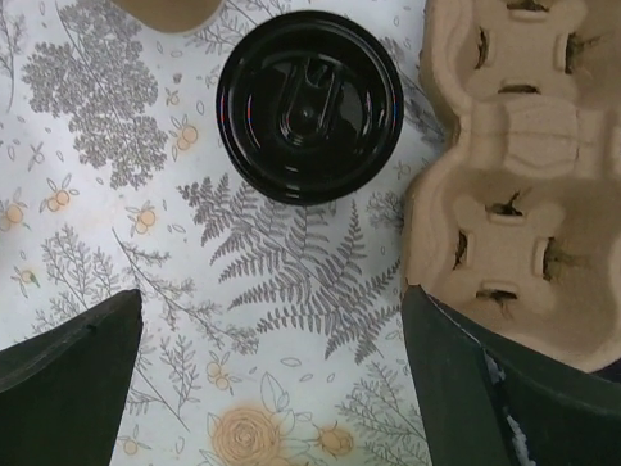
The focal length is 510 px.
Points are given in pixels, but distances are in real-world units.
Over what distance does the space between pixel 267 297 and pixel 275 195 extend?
9.0 cm

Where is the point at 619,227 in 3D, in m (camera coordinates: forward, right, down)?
(0.234, 0.138, -0.002)

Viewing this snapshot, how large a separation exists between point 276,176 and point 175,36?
14.2 cm

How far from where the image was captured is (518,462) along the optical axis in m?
0.081

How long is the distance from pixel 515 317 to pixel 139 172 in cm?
23.5

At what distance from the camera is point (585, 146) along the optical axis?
0.239 meters

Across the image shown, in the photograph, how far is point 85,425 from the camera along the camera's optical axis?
0.104 m

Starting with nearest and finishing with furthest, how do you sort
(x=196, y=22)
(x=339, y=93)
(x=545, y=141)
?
1. (x=545, y=141)
2. (x=339, y=93)
3. (x=196, y=22)

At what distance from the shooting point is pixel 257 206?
31.4cm

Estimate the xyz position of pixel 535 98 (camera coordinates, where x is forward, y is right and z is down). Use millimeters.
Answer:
(235, 102, -61)

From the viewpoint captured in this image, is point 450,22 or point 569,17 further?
point 569,17

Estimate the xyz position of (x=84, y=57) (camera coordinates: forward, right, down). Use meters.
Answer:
(0.322, -0.149, -0.116)

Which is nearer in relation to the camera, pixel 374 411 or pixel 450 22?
pixel 450 22

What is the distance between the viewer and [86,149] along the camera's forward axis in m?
0.322

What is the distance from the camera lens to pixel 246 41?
0.767 ft

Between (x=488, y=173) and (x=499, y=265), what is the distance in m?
0.055

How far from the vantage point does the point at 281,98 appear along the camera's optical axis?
25.5 cm

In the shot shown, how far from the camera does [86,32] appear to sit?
0.322m

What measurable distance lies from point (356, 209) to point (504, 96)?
0.103m

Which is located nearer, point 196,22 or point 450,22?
point 450,22

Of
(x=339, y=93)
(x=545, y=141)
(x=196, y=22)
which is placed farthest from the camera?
(x=196, y=22)

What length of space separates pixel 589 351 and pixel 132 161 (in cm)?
27.4

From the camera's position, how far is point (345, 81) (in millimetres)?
256
